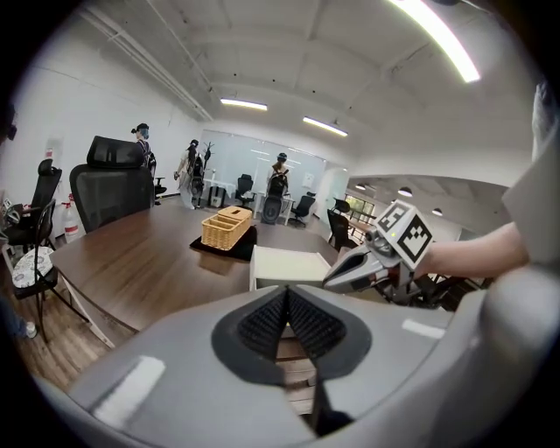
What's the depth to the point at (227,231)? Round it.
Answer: Maybe 45 centimetres.
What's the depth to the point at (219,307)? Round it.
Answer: Maybe 6 centimetres.
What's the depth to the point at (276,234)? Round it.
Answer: Maybe 79 centimetres.
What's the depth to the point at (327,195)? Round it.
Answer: Maybe 419 centimetres.
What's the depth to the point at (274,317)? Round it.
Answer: Maybe 8 centimetres.
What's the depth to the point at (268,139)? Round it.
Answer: Maybe 358 centimetres.
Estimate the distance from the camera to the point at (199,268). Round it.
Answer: 35 centimetres, roughly.
